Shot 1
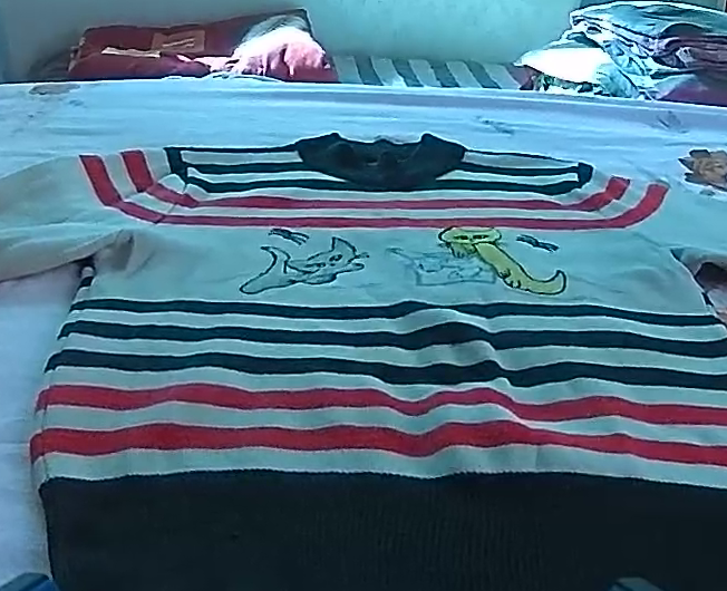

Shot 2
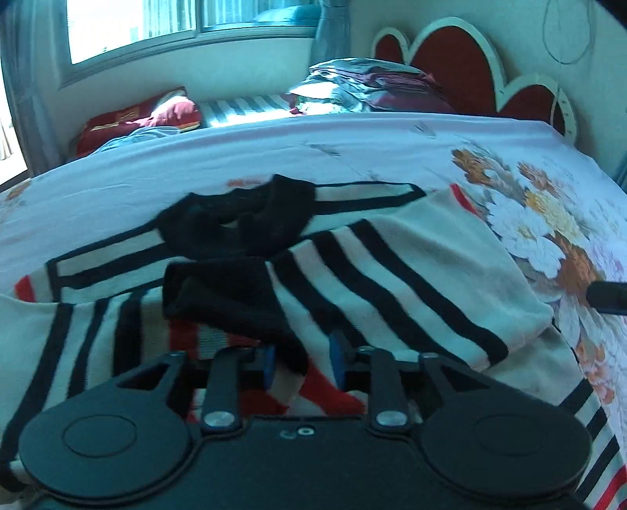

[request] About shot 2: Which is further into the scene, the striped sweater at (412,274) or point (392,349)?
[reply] the striped sweater at (412,274)
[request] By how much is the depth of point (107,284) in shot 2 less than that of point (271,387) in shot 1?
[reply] 25.5 centimetres
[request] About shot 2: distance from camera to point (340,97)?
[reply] 100.9 centimetres
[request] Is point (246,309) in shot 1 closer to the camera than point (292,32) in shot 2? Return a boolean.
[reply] true
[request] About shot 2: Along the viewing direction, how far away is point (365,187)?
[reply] 30.8 centimetres
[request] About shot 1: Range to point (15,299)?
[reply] 53.6 centimetres
